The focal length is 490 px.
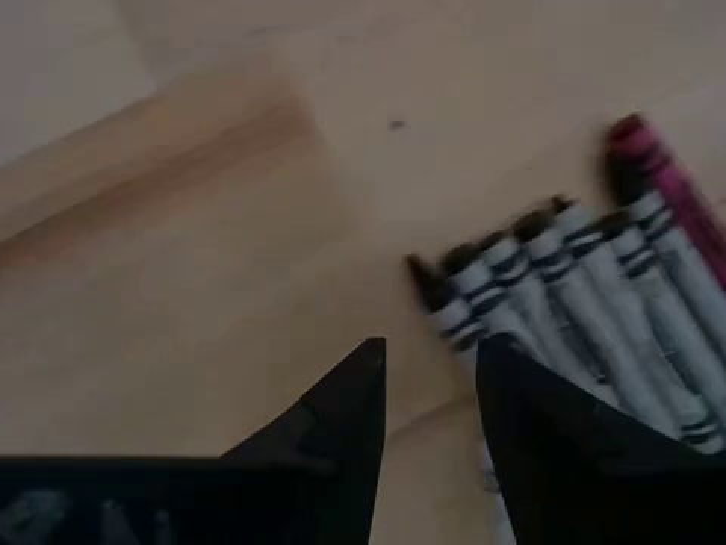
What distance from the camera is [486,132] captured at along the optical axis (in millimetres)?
113

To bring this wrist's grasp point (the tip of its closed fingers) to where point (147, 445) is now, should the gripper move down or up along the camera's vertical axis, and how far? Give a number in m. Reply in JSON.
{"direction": "down", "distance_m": 0.018}

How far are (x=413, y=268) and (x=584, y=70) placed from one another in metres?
0.063

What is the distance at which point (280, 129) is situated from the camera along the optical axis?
0.108m

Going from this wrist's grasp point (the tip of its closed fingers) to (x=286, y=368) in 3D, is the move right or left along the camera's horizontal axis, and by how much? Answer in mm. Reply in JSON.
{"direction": "left", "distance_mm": 34}

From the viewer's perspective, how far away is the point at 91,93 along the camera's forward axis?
103mm

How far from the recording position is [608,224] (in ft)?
0.378

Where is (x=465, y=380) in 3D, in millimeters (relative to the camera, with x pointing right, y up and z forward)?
(25, -26, 118)

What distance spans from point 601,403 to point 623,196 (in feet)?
0.211

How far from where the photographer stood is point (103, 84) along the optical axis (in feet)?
0.339

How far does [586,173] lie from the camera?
11.7cm

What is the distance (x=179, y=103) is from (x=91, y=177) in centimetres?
2.4

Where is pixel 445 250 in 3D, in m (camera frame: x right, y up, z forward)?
(0.019, 0.005, 0.114)

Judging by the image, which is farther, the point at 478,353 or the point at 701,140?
the point at 701,140

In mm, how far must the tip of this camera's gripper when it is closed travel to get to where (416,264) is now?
23

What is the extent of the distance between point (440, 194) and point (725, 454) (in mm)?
103

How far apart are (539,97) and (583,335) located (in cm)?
5.8

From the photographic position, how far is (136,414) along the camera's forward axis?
0.360ft

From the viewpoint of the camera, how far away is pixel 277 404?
113 millimetres

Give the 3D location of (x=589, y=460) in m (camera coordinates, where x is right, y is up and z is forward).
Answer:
(0.027, -0.023, 0.057)

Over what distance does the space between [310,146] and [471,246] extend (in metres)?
0.043

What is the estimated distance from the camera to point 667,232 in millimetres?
115

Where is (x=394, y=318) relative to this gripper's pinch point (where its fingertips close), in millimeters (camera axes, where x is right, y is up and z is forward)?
(-9, 9, 6)
